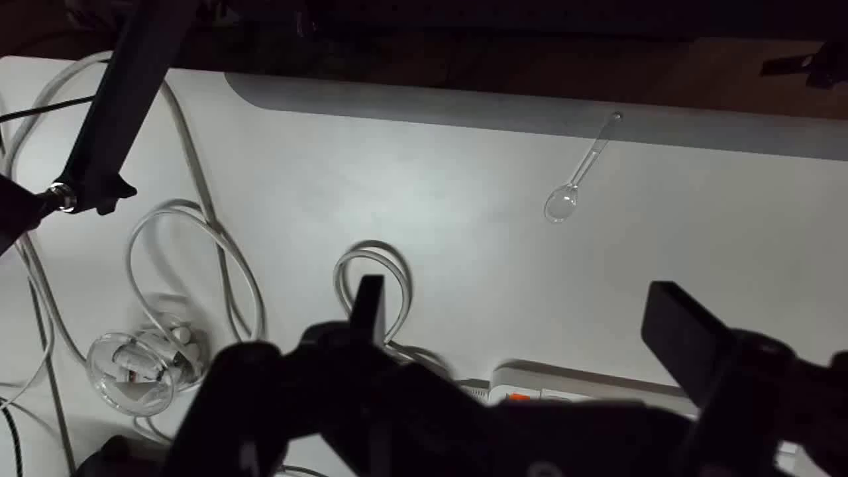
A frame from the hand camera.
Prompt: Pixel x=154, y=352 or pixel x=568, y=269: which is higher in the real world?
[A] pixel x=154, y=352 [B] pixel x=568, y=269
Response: [A]

